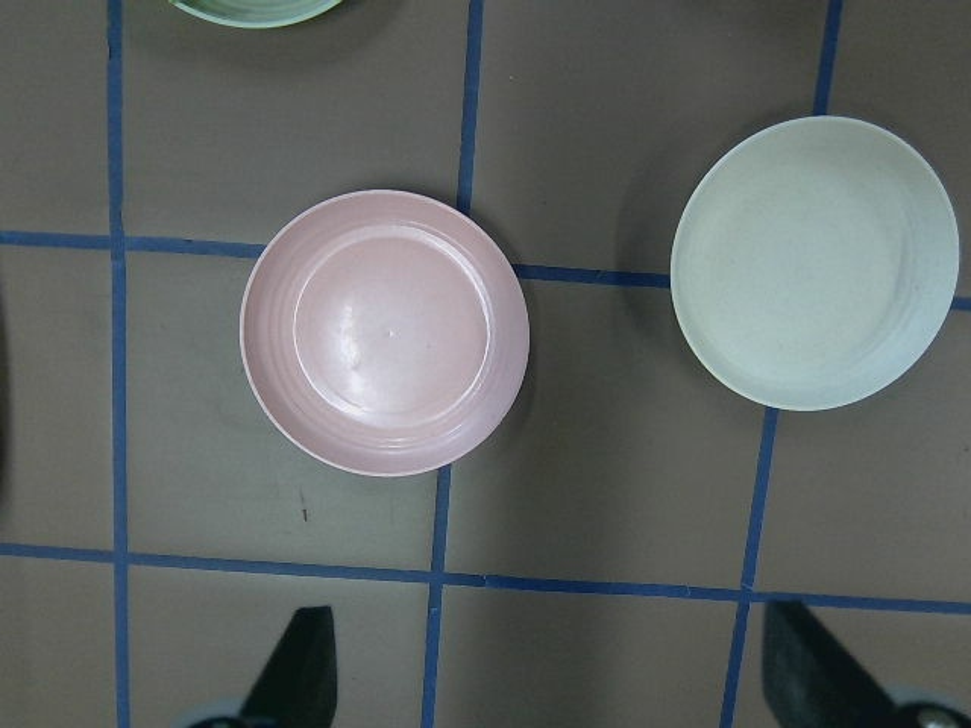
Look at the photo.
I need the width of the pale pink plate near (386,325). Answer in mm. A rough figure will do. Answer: 203 millimeters
